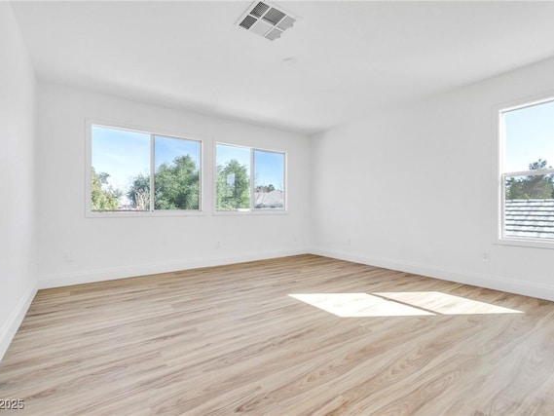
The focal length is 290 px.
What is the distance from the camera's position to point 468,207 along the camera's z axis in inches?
149

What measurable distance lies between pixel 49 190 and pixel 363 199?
189 inches

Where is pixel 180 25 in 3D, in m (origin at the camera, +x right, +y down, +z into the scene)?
(-0.85, -1.61, 2.55)

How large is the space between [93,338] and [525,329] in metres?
3.54

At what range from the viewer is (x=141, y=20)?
2.48 meters

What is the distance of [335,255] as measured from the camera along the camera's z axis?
574 cm

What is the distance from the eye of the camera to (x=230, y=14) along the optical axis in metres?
2.40

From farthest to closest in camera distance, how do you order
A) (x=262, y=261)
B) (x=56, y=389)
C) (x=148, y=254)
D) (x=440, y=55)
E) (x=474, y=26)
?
(x=262, y=261)
(x=148, y=254)
(x=440, y=55)
(x=474, y=26)
(x=56, y=389)

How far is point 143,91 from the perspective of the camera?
3.95 metres

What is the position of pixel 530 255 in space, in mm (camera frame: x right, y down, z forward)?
(2919, 551, 3254)

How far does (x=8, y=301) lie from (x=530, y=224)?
519 centimetres

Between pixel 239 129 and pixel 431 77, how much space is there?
323cm

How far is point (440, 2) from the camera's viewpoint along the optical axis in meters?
2.26

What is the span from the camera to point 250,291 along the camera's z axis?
3531 mm

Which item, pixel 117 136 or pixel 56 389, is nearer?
pixel 56 389

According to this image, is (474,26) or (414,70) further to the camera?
(414,70)

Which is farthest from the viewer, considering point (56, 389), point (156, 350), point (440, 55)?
point (440, 55)

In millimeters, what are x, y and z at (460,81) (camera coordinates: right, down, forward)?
(2366, -1632, 3659)

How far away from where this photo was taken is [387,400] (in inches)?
60.2

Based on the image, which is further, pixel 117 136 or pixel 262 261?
pixel 262 261

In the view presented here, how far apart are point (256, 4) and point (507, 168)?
3447 mm

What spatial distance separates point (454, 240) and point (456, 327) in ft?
6.15

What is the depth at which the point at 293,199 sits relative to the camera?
6226 millimetres
